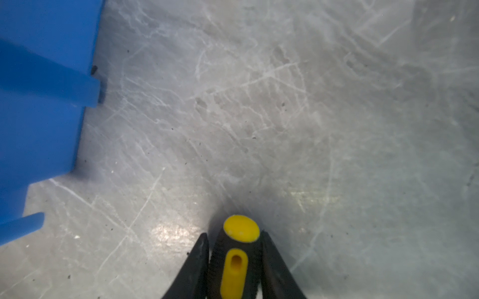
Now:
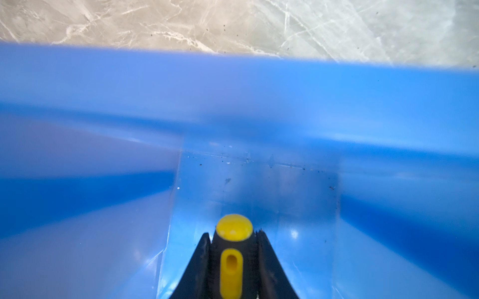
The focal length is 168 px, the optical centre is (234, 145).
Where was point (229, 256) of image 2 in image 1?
moved
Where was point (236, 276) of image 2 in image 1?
moved
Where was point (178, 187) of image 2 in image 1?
out of view
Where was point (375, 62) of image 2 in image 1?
out of view
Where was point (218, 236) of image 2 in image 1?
on the gripper
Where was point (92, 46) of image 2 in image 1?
out of view
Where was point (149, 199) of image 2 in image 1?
out of view
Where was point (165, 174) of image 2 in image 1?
out of view
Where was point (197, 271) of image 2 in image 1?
on the gripper
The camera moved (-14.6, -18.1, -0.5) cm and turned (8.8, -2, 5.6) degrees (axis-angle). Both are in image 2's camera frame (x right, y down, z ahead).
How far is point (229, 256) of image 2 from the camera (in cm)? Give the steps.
Match in image 1: it moved, so can't triangulate
Depth ≈ 6.9 cm
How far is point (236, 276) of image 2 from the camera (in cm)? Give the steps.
Match in image 1: it moved, so can't triangulate
Depth ≈ 6.7 cm
